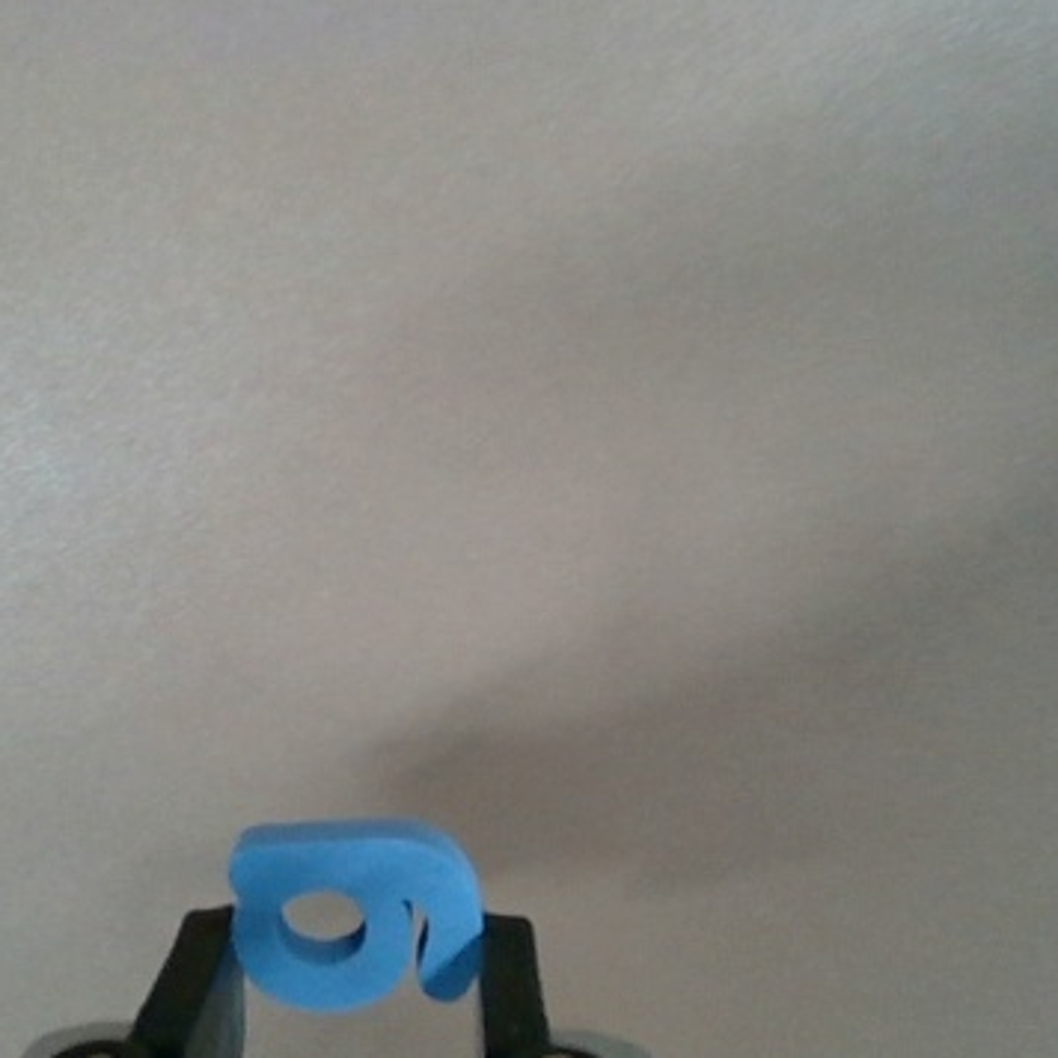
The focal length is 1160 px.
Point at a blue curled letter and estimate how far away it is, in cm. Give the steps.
Pixel: (396, 869)
Opposite edges: (234, 919), (484, 910)
Apparent span = √((484 - 234)² + (919 - 910)²) = 250 px
True span ≈ 3.2 cm
Depth = focal length · true span / apparent span = 1160 · 3.2 / 250 = 14.8 cm
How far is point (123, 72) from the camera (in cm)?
17.5
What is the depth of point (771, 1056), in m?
0.20
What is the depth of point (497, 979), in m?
0.14
